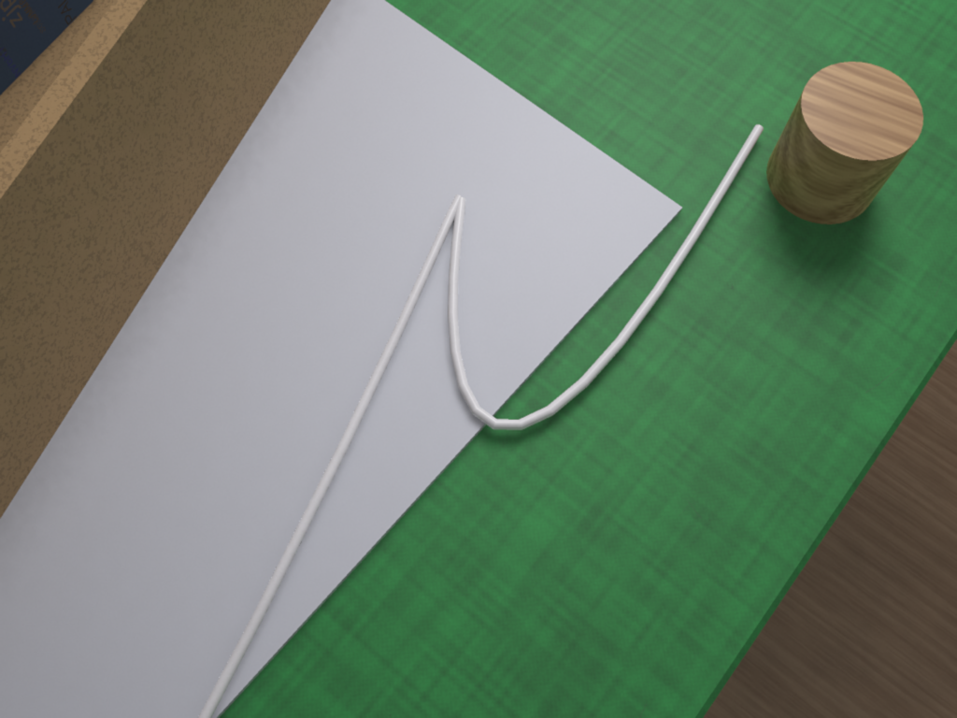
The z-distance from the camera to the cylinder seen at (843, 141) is 0.266 meters.
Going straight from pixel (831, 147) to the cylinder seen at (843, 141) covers 0.004 meters.
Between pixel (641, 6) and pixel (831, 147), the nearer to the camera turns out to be pixel (831, 147).
